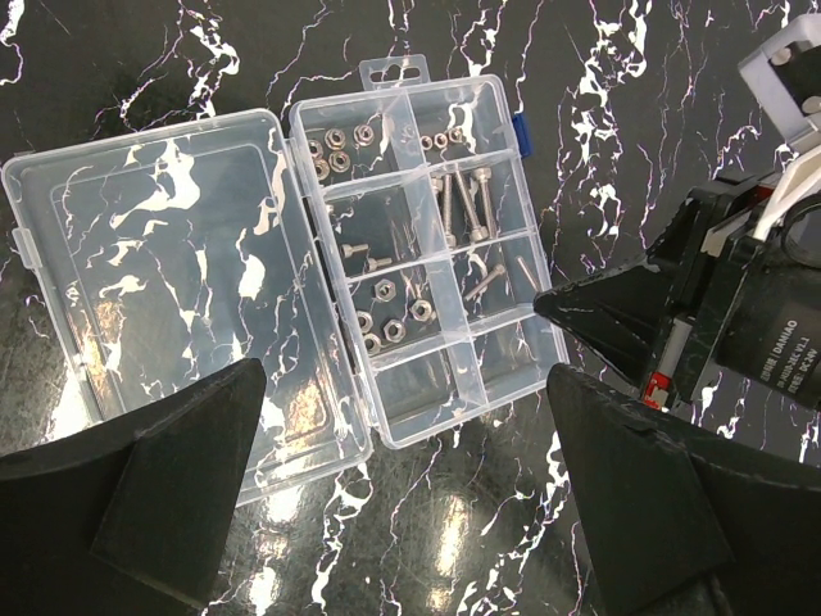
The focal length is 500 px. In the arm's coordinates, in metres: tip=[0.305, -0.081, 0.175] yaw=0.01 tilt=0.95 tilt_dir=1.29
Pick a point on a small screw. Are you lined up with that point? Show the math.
Small screw: at (354, 249)
Spot straight below the gripper: (304, 349)
Offset right in the picture ≈ 0.029 m
Offset up in the picture ≈ 0.062 m
Picture right, in the arm's axes = (cos(yaw), sin(yaw)) = (cos(0.01), sin(0.01)) = (1.000, 0.010)
Picture up, in the arm's axes = (-sin(yaw), cos(yaw)) = (-0.010, 1.000)
Move = offset right × picture right + offset up × picture up = 0.029 × (1.000, 0.010) + 0.062 × (-0.010, 1.000) = (0.028, 0.062) m
Goal = tip + move = (0.305, -0.081) + (0.028, 0.062) = (0.333, -0.019) m
Length of the move = √(0.028² + 0.062²) = 0.068 m
Lined up (within 0.02 m)? 0.068 ≥ 0.02, so no
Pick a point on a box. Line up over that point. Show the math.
Box: at (167, 244)
Spot straight below the gripper: (304, 349)
Offset right in the picture ≈ -0.076 m
Offset up in the picture ≈ 0.058 m
Picture right, in the arm's axes = (cos(yaw), sin(yaw)) = (cos(0.01), sin(0.01)) = (1.000, 0.010)
Picture up, in the arm's axes = (-sin(yaw), cos(yaw)) = (-0.010, 1.000)
Move = offset right × picture right + offset up × picture up = -0.076 × (1.000, 0.010) + 0.058 × (-0.010, 1.000) = (-0.077, 0.057) m
Goal = tip + move = (0.305, -0.081) + (-0.077, 0.057) = (0.228, -0.024) m
Length of the move = √((-0.077)² + 0.057²) = 0.096 m
Lined up before moving (within 0.02 m)? 0.096 ≥ 0.02, so no
